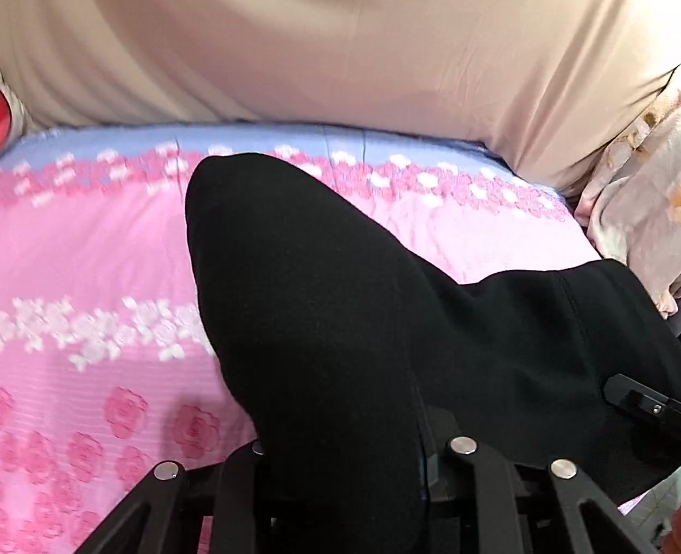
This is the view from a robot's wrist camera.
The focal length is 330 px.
deeper object, pixel (335, 52) vs pixel (222, 344) ... pixel (335, 52)
camera-to-pixel (523, 137) distance ... 0.568 meters
camera range to pixel (585, 220) ... 0.600 meters
